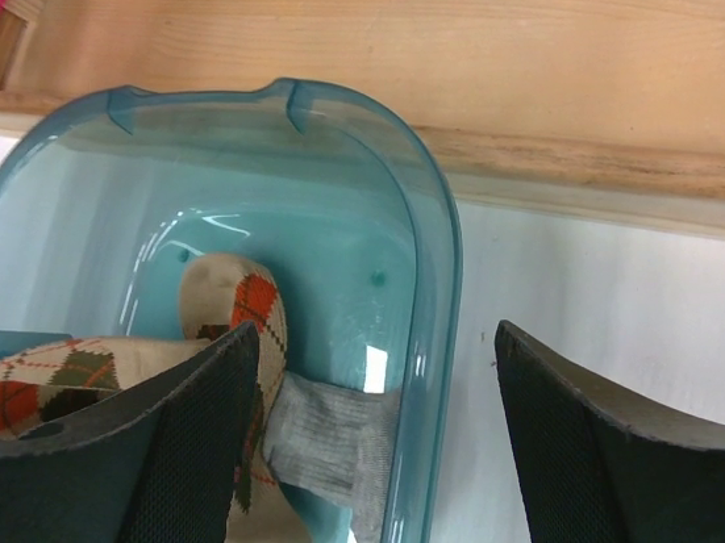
How far does the camera sit from the point at 490,359?
9.3 inches
distance from the point at 116,345 to the point at 58,284?
5.8 inches
Is the point at 419,44 located more distant from the camera compared to the point at 641,75? True or false?
true
